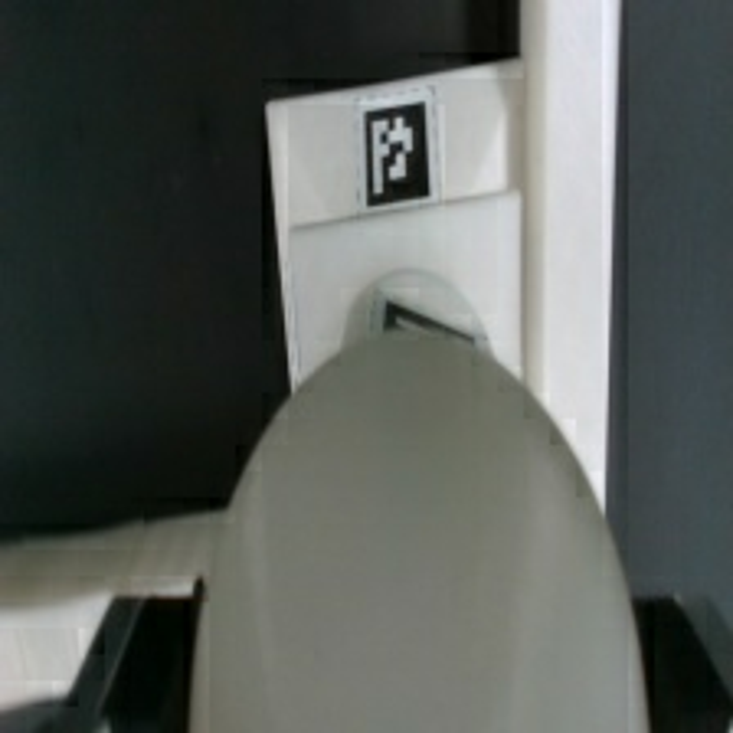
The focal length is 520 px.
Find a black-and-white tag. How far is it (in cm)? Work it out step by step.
Location: (397, 135)
Edges: (358, 150), (436, 150)
Size in pixels = 436 − 358 = 78 px
Real size ≈ 2.5 cm
Depth = focal length × real size / size in pixels = 520 × 2.5 / 78 = 16.7 cm
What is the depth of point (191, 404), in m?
0.200
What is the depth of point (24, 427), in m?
0.202
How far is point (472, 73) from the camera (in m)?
0.167
